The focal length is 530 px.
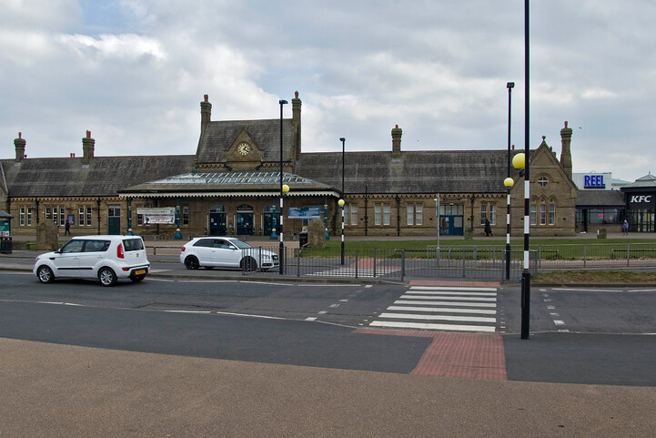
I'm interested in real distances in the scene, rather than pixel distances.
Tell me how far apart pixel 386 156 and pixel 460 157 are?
7465mm

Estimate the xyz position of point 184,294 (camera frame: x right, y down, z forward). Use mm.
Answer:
(-4499, 2364, 16601)

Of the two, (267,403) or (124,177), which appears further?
(124,177)

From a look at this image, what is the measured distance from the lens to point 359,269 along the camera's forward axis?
72.8ft

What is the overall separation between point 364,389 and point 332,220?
44.4 metres

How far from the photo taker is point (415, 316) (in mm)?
12777

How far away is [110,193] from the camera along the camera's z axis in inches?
2163

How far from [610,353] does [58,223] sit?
58168mm

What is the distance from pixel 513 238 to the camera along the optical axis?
4441 cm

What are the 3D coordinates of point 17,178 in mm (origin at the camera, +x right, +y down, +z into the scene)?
(-34084, -4392, 58349)

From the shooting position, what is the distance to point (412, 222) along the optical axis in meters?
51.0

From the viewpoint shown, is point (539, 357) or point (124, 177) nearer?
point (539, 357)

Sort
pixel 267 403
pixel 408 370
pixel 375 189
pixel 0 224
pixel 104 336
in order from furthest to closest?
pixel 375 189 > pixel 0 224 > pixel 104 336 > pixel 408 370 > pixel 267 403

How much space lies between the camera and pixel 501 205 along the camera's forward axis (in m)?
50.4

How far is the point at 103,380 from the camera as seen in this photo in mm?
7110

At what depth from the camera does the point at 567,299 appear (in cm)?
1529

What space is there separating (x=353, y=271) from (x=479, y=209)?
3209 cm

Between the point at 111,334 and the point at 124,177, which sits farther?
the point at 124,177

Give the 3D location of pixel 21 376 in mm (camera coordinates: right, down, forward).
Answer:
(-4186, 2149, 7207)

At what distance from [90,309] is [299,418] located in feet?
31.8

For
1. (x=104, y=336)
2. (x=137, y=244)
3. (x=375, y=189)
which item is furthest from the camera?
(x=375, y=189)

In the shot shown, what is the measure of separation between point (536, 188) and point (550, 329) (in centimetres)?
4243

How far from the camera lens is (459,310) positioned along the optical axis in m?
13.5
